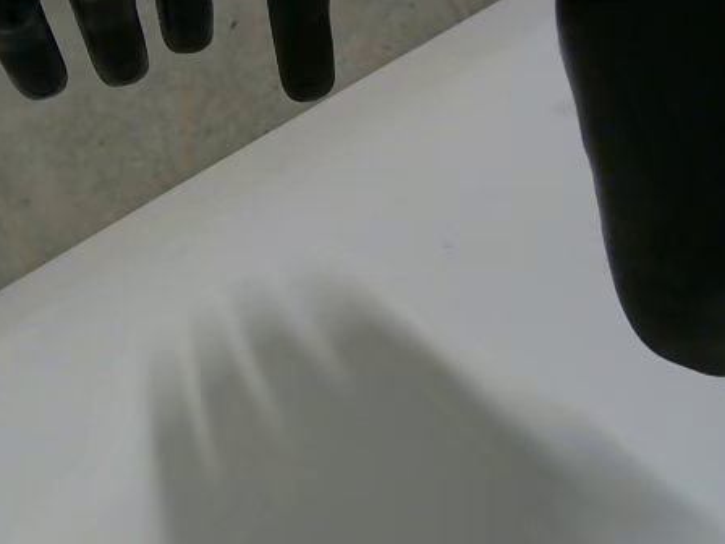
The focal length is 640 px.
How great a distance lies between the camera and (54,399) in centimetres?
31.7

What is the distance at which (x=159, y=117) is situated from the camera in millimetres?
553

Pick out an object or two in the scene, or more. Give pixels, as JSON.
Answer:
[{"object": "table", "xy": [434, 345]}]

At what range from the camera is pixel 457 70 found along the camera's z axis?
49.1cm

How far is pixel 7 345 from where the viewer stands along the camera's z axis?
411 mm

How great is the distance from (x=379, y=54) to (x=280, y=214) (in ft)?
0.904

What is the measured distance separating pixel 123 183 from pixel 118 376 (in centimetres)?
29.8

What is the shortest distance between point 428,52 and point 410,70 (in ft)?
0.124

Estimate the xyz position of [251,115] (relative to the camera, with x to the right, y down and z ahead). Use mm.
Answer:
(-103, -145, 580)

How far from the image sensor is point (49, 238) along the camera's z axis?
55.2 centimetres

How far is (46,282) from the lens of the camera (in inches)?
19.66

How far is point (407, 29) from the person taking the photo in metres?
0.606

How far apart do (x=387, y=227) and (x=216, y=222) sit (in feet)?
0.510

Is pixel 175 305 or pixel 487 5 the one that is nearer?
pixel 175 305

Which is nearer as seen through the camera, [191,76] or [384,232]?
[384,232]

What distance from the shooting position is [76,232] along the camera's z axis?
1.828ft

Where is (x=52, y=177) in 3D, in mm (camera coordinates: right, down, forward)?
(-275, -84, 538)
